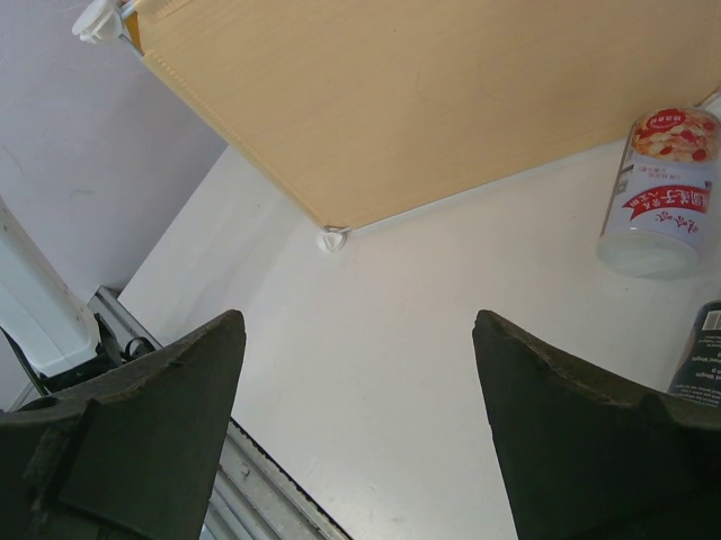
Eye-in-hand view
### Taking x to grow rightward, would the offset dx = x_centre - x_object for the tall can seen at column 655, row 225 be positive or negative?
Negative.

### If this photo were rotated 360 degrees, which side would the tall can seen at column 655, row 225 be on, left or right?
Right.

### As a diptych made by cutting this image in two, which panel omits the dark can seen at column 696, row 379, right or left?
Left.

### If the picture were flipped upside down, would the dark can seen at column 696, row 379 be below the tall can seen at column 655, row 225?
No.

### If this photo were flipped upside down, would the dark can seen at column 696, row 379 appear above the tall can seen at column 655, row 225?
Yes.

